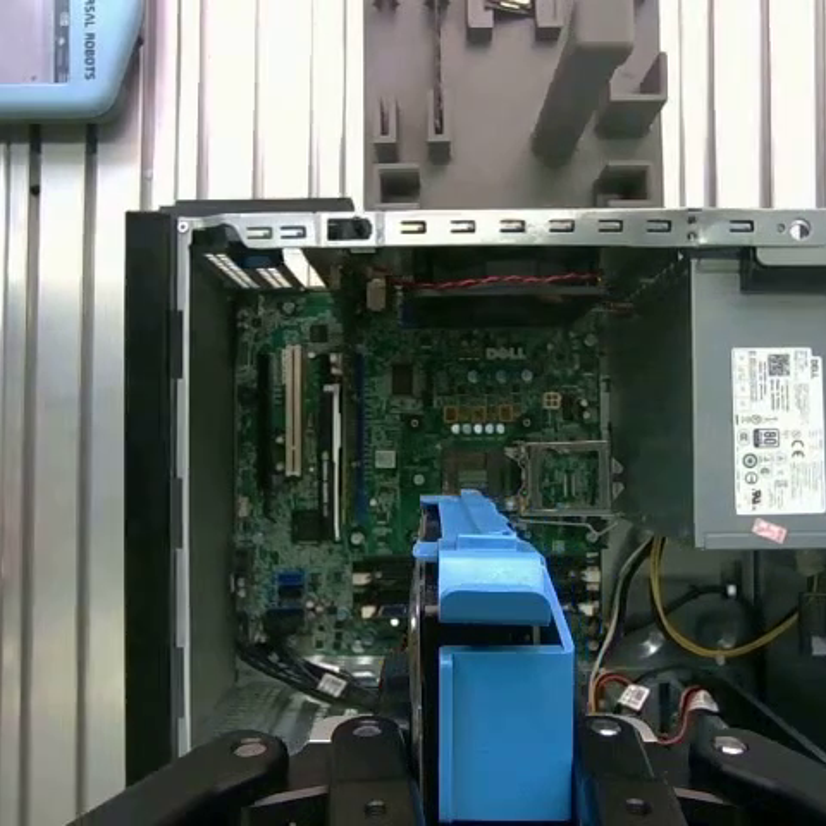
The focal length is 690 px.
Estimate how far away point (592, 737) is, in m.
0.11
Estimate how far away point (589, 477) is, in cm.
45.3
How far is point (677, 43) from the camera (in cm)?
48.5
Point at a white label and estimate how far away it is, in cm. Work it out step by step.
Position in the image: (775, 379)
Edges: (776, 349), (781, 514)
Size in pixels = sqrt((781 - 776)**2 + (514 - 349)**2) = 165 px
Real size ~ 7.7 cm
Depth = focal length * real size / size in pixels = 690 * 7.7 / 165 = 32.2 cm
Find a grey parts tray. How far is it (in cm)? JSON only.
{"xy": [496, 107], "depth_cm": 47.3}
